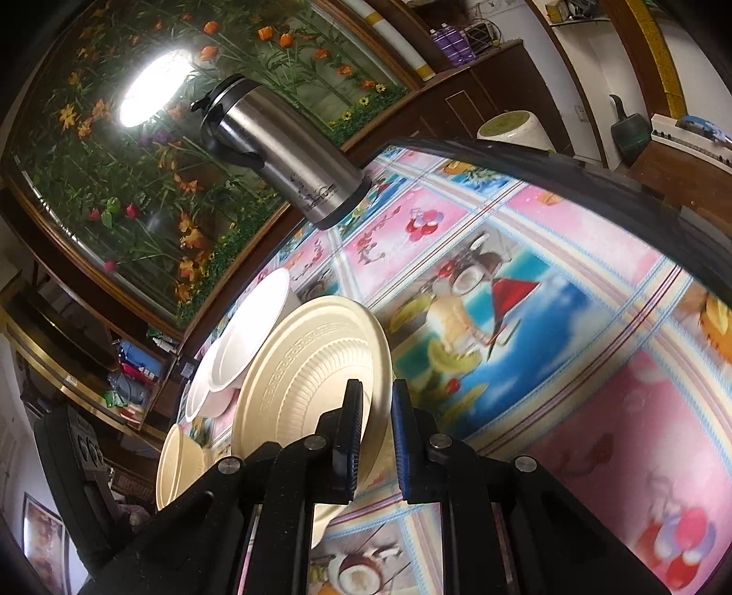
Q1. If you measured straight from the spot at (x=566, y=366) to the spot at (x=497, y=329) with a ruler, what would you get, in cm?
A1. Roughly 4.6 centimeters.

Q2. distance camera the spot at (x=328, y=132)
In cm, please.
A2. Roughly 104.7 centimeters.

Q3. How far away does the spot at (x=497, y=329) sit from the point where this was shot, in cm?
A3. Roughly 14.3 centimeters.

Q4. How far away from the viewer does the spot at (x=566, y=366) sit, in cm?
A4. Roughly 10.5 centimeters.

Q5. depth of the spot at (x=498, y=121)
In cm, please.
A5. Roughly 84.6 centimeters.

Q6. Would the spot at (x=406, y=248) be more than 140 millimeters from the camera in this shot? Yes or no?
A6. Yes.

